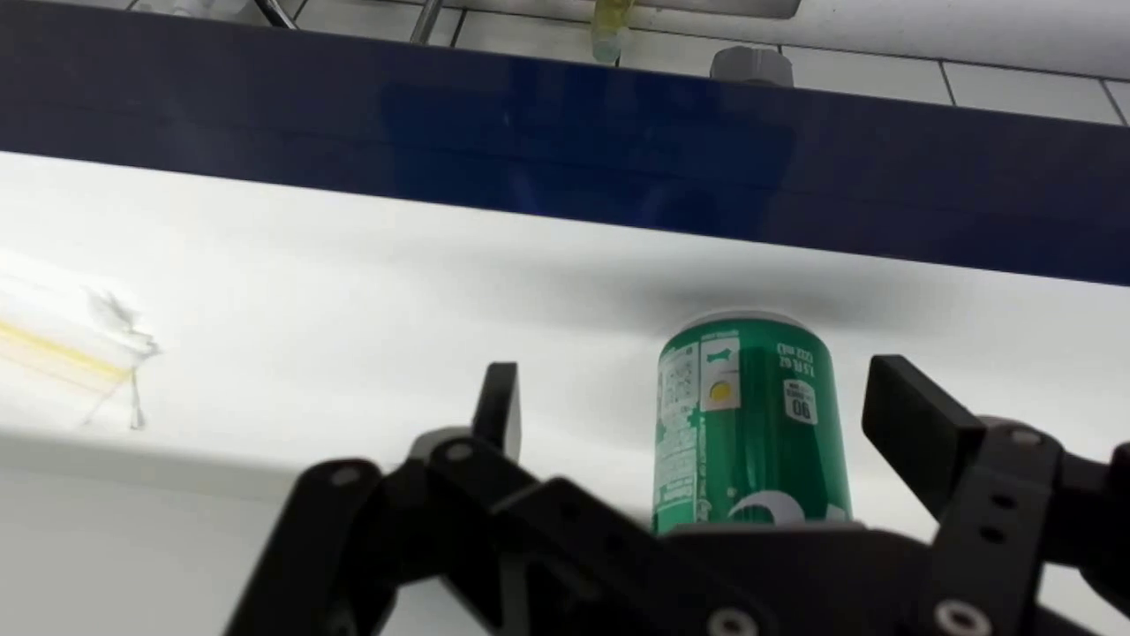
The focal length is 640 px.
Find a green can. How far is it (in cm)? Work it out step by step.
Location: (751, 469)
Endpoints: (656, 425), (837, 412)
Apparent size = √((837 - 656)² + (425 - 412)²) = 181 px
Physical size ≈ 5.3 cm
Depth = focal length × physical size / apparent size = 640 × 5.3 / 181 = 18.7 cm
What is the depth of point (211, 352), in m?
0.27
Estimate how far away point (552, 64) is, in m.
0.22
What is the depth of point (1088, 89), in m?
0.81
